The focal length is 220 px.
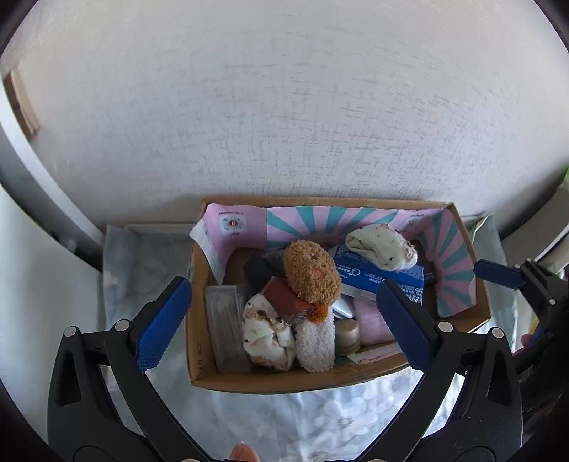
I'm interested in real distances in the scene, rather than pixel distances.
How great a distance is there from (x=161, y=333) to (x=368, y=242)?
267mm

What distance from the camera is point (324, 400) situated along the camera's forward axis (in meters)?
0.24

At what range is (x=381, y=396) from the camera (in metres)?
0.25

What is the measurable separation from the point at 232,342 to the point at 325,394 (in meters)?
0.16

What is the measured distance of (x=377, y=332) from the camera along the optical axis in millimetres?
258

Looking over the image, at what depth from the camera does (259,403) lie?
23.6 centimetres

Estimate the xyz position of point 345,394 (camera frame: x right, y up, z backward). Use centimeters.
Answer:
(9.3, -24.0, -24.9)

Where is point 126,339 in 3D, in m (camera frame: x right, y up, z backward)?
(-0.057, -0.039, -0.057)

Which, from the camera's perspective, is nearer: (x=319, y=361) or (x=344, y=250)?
(x=319, y=361)

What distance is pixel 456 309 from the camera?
26.7 centimetres

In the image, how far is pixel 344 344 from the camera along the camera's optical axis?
0.25 metres

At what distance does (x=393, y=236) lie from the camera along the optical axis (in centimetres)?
27.5

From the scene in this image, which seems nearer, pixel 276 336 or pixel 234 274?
pixel 276 336

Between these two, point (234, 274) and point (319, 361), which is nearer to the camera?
point (319, 361)

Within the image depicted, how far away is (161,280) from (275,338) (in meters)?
0.21

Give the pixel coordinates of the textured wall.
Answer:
(284, 107)

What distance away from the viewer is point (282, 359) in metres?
0.23

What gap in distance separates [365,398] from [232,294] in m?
0.26
